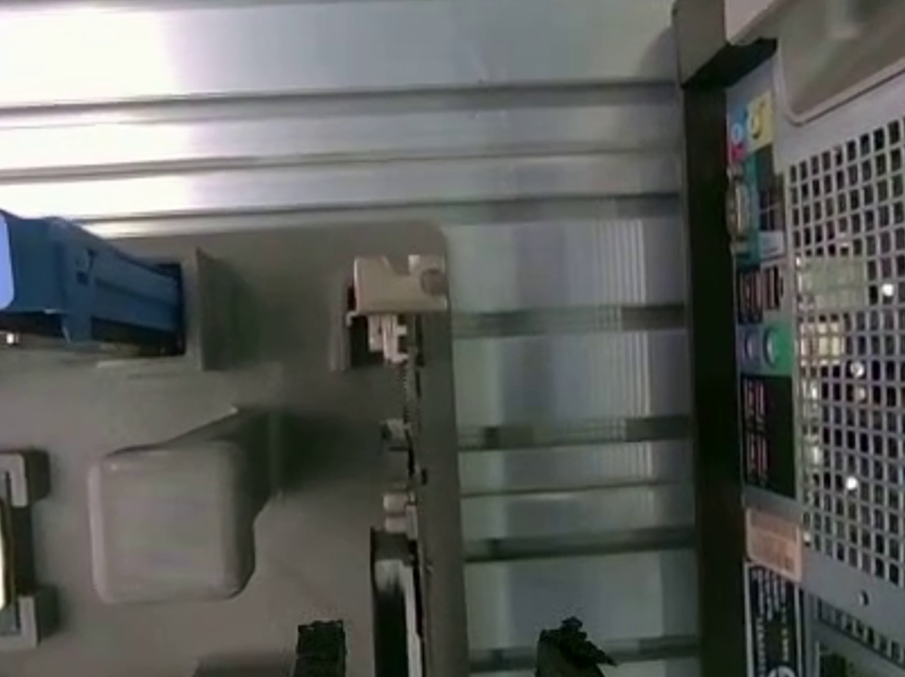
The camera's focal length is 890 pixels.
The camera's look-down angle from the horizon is 86°.
